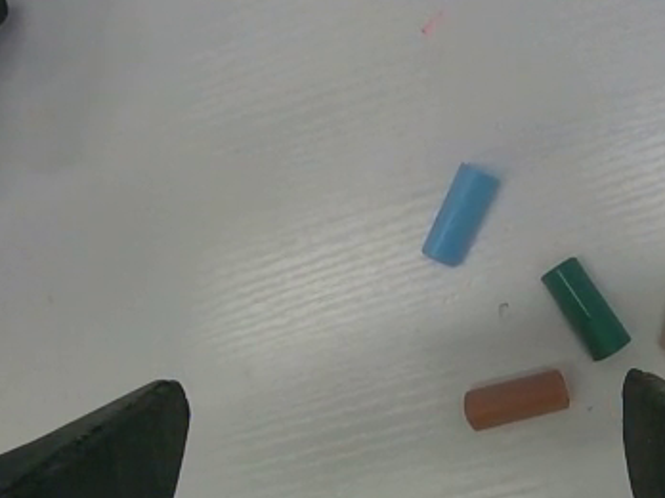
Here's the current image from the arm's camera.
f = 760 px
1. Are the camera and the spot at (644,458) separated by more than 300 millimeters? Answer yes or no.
no
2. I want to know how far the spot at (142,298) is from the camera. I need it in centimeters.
around 27.3 centimeters
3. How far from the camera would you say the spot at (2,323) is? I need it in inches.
around 11.6 inches
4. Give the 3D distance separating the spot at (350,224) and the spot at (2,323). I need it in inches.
around 5.6 inches
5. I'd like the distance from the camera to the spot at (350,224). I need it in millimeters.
around 244 millimeters
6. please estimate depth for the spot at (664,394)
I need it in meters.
around 0.121 meters
